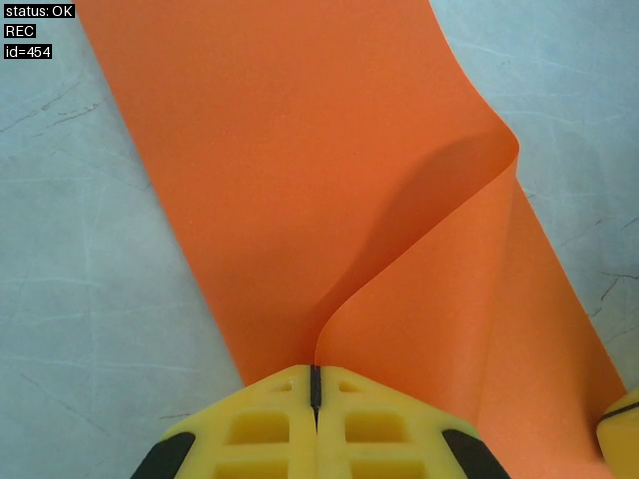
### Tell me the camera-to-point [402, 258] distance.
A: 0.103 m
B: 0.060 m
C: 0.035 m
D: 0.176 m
A

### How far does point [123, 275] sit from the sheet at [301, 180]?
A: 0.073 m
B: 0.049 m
B

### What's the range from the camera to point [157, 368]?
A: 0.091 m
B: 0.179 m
A

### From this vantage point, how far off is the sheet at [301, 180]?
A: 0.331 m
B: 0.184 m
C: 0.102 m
C

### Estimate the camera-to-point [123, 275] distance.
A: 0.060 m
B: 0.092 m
B

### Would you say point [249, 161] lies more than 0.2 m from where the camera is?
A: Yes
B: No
B

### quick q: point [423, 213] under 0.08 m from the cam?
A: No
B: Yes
A

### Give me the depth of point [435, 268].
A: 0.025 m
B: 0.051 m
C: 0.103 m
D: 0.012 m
C

